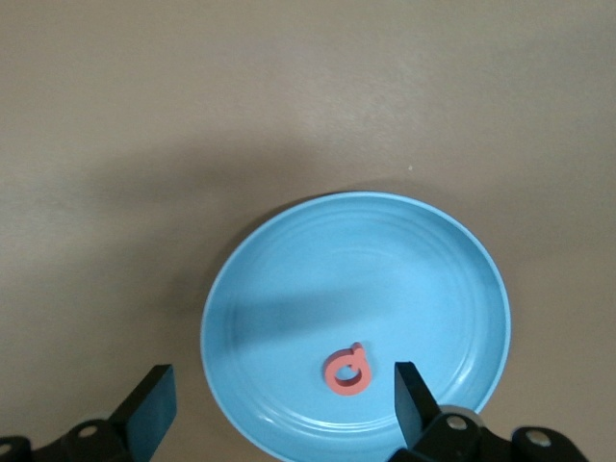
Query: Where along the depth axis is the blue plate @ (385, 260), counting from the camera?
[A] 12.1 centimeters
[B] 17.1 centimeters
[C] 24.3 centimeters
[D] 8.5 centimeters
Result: C
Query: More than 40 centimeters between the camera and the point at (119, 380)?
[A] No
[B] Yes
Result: A
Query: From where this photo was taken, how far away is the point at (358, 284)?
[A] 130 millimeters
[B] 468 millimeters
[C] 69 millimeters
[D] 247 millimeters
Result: D
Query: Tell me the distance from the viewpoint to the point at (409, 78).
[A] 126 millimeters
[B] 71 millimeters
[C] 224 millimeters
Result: C
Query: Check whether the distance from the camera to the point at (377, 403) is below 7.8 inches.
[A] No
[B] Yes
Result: A
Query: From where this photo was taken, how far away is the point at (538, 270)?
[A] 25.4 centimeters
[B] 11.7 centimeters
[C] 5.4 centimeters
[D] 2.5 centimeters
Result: A
